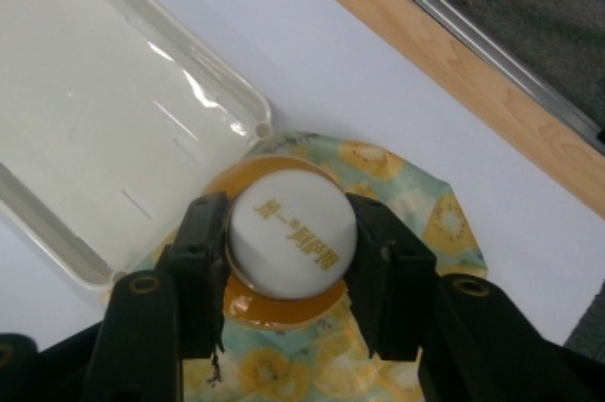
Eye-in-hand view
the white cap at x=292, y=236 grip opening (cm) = 3
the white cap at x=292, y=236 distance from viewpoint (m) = 0.09
